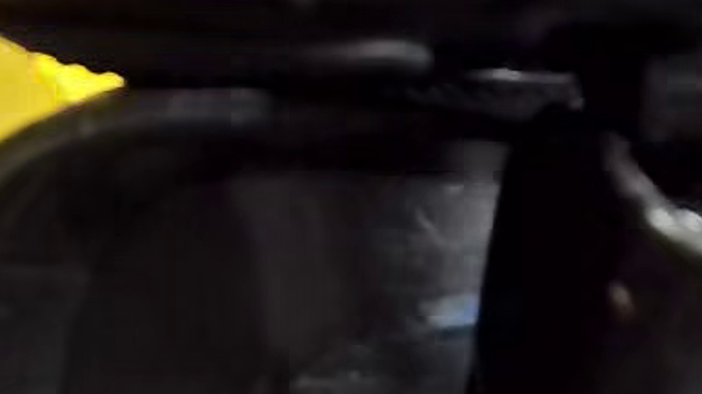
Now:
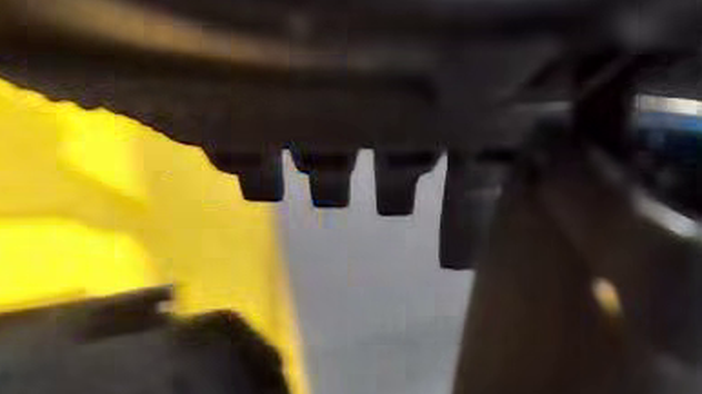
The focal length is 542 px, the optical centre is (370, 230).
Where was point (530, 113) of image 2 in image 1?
on the gripper
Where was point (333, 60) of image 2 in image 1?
on the gripper
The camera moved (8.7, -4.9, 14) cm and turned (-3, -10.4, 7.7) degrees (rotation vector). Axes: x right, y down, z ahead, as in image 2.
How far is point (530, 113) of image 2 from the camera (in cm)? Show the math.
Same point in image 1: it moves with the camera, so can't triangulate
Depth by eye ≈ 6.2 cm
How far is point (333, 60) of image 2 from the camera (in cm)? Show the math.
Same point in image 1: it moves with the camera, so can't triangulate
Depth by eye ≈ 5.3 cm
